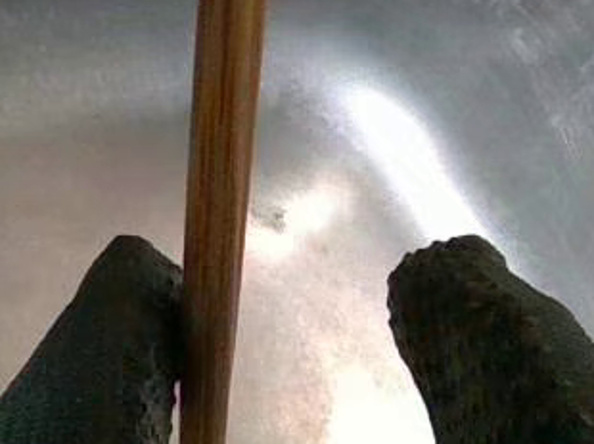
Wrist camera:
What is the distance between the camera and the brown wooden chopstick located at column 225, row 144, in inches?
Looks like 3.0 inches.
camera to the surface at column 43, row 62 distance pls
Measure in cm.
It's 25.4 centimeters away.
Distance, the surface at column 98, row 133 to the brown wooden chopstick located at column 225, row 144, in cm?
Roughly 21.0 centimeters.
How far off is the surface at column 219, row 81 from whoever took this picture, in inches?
That's 2.9 inches.
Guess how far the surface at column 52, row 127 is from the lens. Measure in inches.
Estimated at 10.4 inches.
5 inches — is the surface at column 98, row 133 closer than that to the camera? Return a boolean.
False
